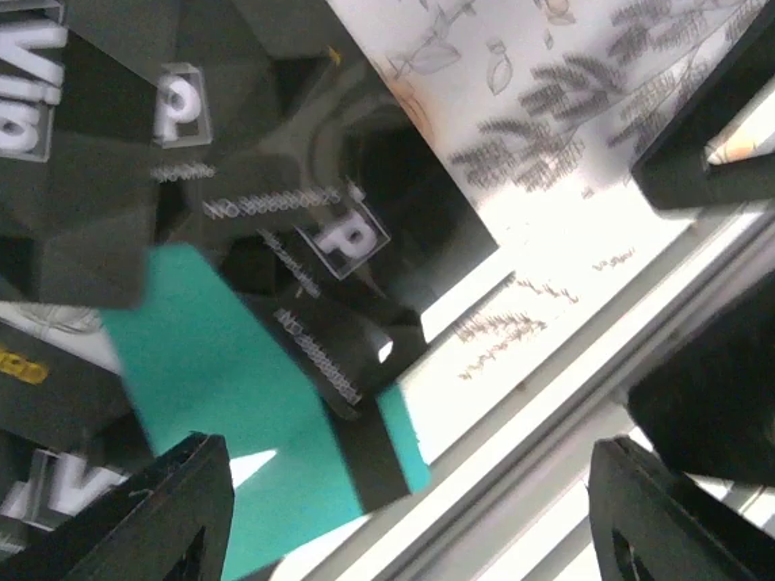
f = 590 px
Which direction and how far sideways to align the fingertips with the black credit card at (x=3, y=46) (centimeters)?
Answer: left 7.6 cm
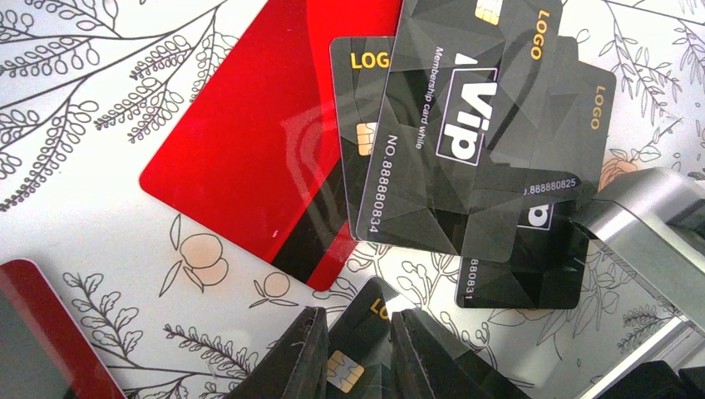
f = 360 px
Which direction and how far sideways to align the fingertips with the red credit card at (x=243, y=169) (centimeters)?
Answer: left 2.9 cm
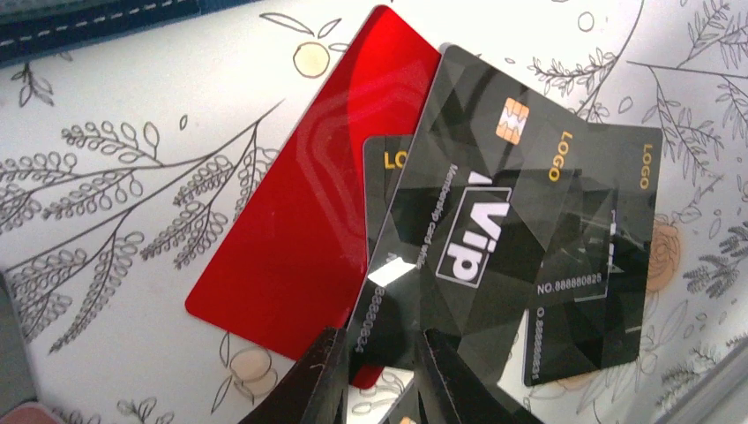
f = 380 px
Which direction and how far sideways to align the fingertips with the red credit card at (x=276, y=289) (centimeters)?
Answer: left 2.5 cm
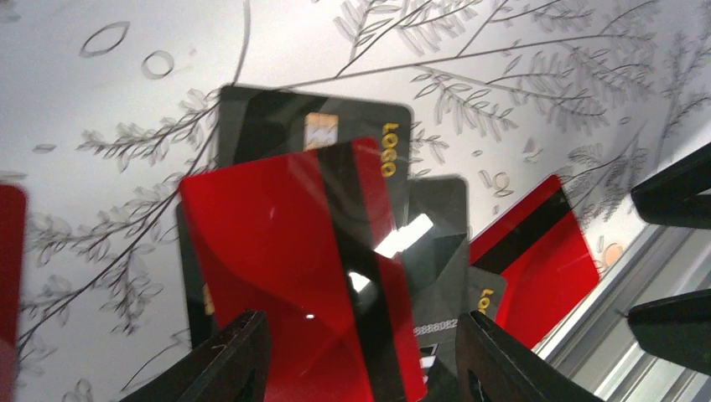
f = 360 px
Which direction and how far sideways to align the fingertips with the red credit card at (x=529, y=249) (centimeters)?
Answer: right 6.0 cm
